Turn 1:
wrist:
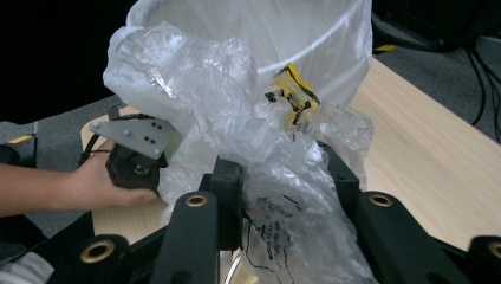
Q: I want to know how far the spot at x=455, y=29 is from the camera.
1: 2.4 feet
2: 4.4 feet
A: 2
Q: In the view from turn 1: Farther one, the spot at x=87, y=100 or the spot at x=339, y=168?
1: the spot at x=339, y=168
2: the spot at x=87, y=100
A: 2
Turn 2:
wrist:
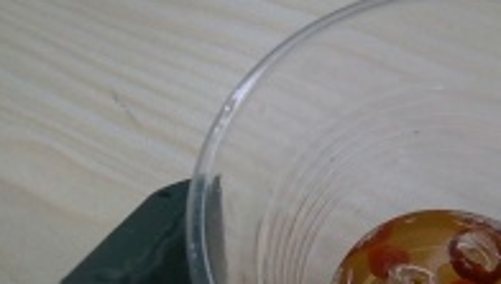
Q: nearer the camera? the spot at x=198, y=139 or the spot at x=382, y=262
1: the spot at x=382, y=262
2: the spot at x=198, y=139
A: 1
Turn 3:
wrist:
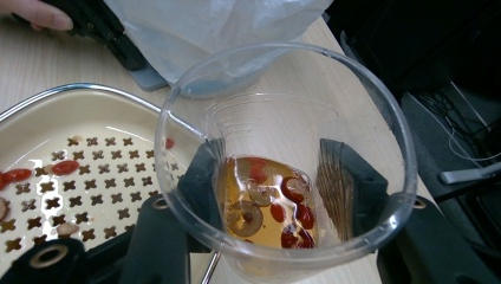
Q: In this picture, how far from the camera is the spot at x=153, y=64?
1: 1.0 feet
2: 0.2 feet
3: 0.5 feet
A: 1
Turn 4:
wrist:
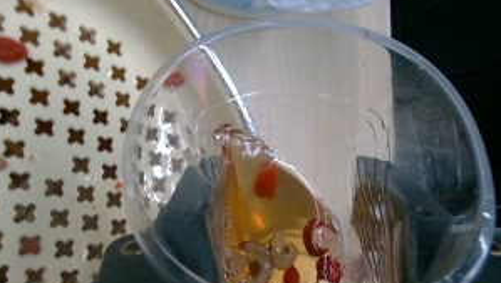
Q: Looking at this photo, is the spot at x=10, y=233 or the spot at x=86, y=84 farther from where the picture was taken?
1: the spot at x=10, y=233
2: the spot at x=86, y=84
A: 2
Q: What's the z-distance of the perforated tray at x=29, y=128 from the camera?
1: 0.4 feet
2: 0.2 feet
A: 1
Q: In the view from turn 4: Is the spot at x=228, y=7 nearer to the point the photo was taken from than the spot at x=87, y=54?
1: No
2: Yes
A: 1
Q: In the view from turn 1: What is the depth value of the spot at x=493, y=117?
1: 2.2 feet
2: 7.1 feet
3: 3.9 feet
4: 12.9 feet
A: 3
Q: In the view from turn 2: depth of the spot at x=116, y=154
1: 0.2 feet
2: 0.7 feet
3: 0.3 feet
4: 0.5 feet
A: 2
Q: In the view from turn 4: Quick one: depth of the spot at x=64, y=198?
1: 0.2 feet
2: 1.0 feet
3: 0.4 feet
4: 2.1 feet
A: 3
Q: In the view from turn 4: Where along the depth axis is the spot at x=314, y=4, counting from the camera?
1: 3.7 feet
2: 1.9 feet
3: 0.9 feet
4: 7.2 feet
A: 3
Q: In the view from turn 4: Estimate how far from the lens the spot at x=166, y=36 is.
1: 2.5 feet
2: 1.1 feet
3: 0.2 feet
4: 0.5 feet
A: 4
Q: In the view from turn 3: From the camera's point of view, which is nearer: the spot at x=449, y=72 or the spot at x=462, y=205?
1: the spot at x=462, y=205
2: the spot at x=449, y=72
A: 1
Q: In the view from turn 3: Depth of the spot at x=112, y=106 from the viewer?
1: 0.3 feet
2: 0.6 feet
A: 2
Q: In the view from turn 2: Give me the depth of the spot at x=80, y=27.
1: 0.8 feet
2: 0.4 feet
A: 1
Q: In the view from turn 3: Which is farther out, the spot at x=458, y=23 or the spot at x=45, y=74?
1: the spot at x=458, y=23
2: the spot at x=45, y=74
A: 1
